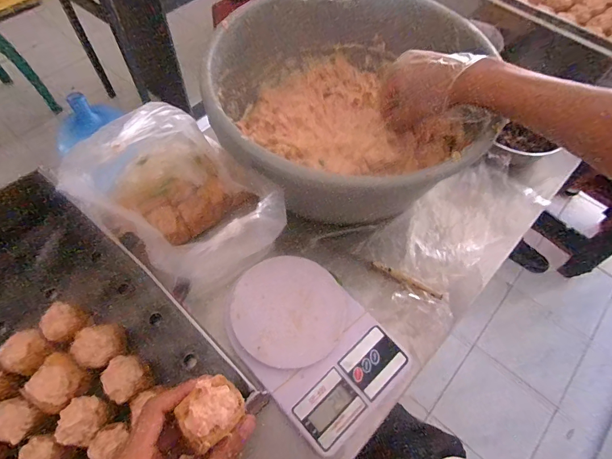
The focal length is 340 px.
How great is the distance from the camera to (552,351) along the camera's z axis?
49.33 inches

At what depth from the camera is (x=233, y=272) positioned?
1.548 feet

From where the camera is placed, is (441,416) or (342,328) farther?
(441,416)

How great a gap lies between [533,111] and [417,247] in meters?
0.203

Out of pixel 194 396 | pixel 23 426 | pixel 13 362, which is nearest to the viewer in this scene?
pixel 194 396

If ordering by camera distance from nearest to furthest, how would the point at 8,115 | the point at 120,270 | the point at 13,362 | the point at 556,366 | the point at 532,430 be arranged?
the point at 13,362, the point at 120,270, the point at 532,430, the point at 556,366, the point at 8,115

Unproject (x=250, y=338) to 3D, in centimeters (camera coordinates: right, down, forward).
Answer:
(-6.5, 12.6, 38.4)

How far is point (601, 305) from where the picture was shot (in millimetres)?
1344

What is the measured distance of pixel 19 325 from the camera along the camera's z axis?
40.1 centimetres

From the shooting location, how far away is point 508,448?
107.0 cm

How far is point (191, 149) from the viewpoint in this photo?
1.535 feet

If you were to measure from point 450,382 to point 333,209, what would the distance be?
0.966 m

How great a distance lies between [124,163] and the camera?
1.536 ft

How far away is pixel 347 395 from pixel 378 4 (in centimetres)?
55.6

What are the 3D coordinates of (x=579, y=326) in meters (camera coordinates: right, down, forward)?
(0.990, 0.357, 1.309)

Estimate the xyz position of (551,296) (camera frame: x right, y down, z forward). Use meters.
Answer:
(0.921, 0.259, 1.358)

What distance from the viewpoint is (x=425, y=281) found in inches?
18.29

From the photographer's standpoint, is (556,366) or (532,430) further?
(556,366)

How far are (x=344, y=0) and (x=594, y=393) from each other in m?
1.412

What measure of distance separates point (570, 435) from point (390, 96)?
49.29 inches

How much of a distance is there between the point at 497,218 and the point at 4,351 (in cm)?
65.1

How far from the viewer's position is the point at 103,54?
1.637 meters

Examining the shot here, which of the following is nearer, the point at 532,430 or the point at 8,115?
the point at 532,430
